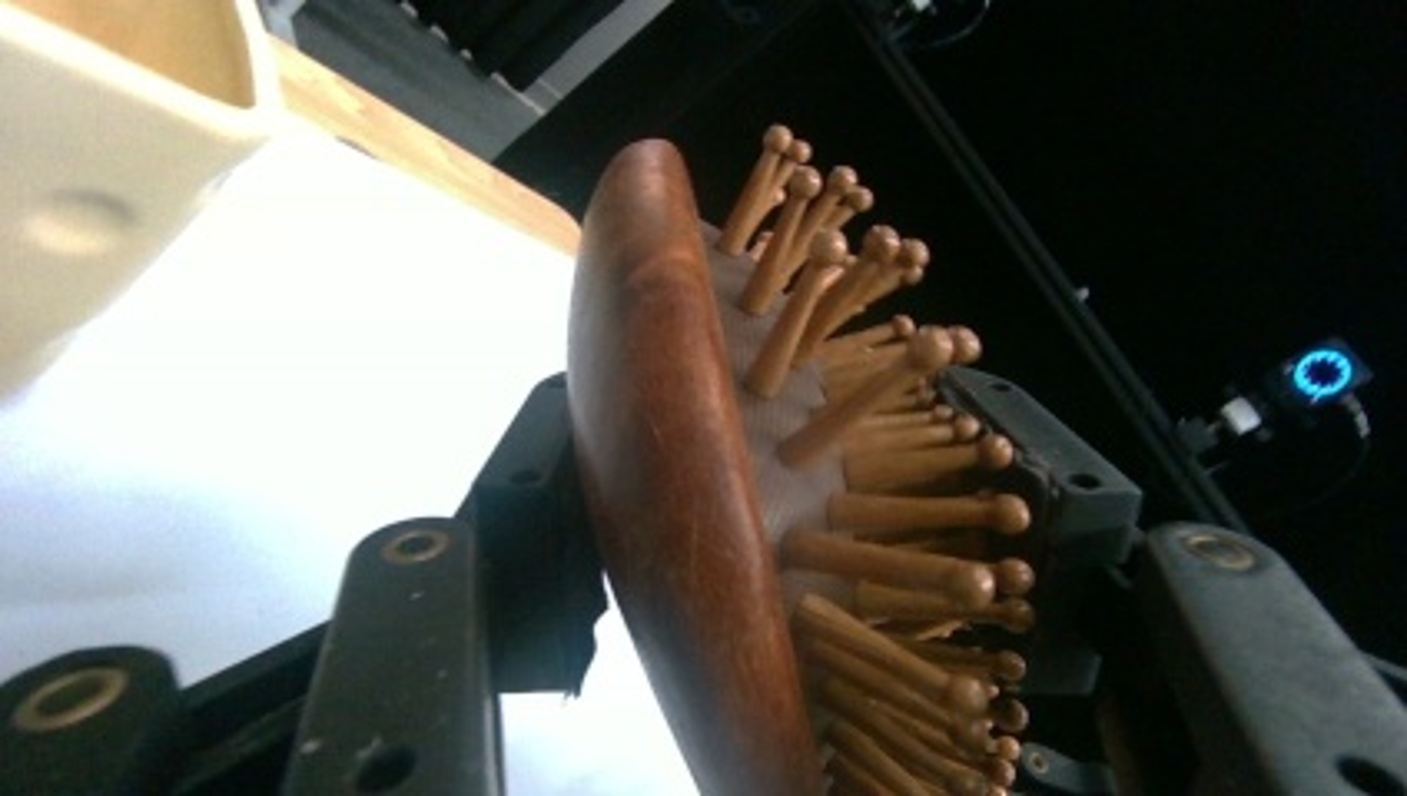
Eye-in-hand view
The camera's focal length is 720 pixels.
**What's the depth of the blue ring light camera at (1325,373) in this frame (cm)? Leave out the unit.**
93.0

